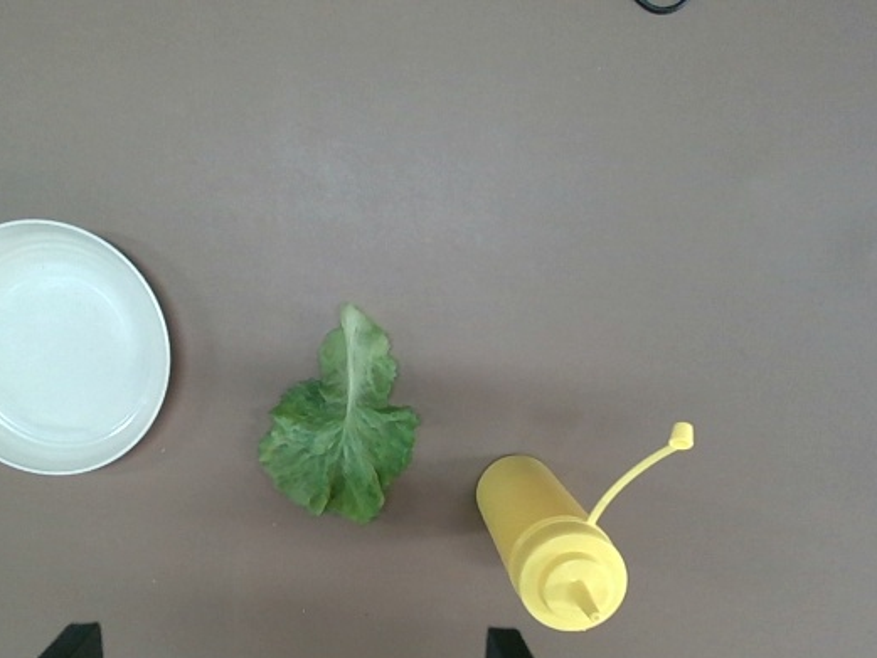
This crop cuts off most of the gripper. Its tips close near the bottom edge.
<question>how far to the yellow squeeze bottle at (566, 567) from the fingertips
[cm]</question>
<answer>Roughly 24.2 cm.</answer>
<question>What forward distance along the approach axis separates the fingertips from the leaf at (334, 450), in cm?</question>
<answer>Roughly 35.5 cm.</answer>
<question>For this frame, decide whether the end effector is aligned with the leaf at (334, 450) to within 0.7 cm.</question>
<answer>No.</answer>
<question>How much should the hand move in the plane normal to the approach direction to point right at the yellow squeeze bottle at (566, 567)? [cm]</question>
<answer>13.7 cm to the right, 5.3 cm down.</answer>
